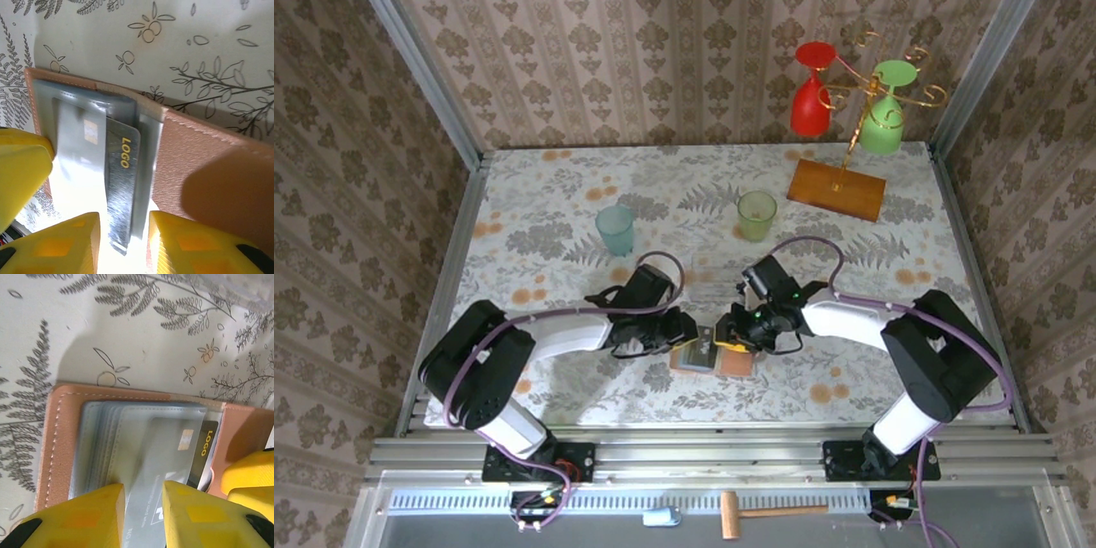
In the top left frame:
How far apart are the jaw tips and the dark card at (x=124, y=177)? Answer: 1.8 centimeters from the fingertips.
